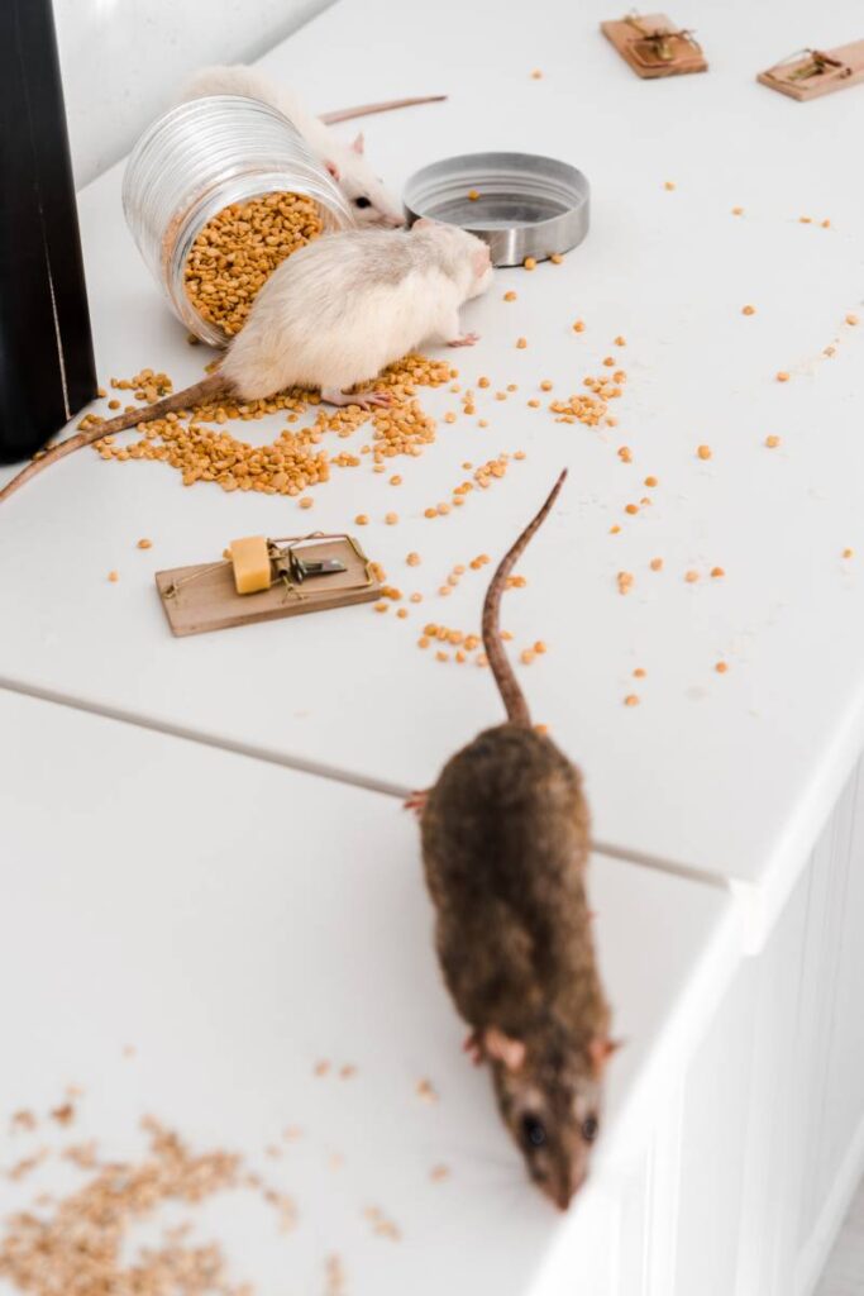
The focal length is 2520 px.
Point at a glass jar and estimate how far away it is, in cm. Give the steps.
Pixel: (211, 182)
Edges: (139, 248), (289, 123)
Span in pixels = sqrt((289 - 139)^2 + (248 - 123)^2) = 195 px
Real span: about 9.7 cm
Distance from the camera = focal length * real span / span in pixels = 2520 * 9.7 / 195 = 125.4 cm
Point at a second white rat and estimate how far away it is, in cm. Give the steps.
Pixel: (358, 309)
Edges: (220, 371), (487, 249)
Span in pixels = sqrt((487 - 220)^2 + (371 - 249)^2) = 294 px
Real span: about 14.2 cm
Distance from the camera = focal length * real span / span in pixels = 2520 * 14.2 / 294 = 121.7 cm
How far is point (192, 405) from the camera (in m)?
1.23
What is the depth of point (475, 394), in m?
1.24
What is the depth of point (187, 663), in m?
1.07
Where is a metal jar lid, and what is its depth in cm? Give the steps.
Pixel: (505, 203)
Edges: (406, 185), (587, 215)
Span in pixels = sqrt((587 - 406)^2 + (215 - 185)^2) = 183 px
Real span: about 10.3 cm
Distance from the camera = focal length * real span / span in pixels = 2520 * 10.3 / 183 = 141.8 cm
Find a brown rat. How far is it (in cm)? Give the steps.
Pixel: (523, 922)
Edges: (558, 481), (563, 1206)
Span in pixels = sqrt((563 - 558)^2 + (1206 - 481)^2) = 725 px
Real span: about 25.8 cm
Distance from the camera = focal length * real span / span in pixels = 2520 * 25.8 / 725 = 89.7 cm
